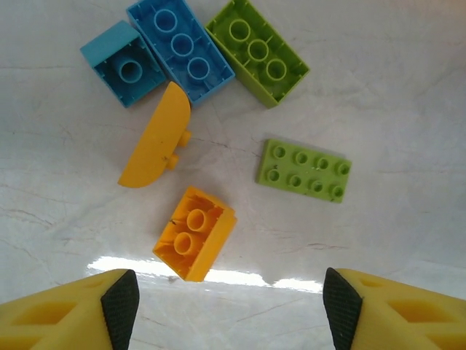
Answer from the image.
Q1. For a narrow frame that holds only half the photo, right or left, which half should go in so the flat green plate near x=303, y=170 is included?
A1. right

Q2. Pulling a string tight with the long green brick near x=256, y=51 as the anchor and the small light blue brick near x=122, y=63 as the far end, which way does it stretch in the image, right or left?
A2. left

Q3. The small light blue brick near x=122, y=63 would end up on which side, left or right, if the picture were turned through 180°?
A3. right

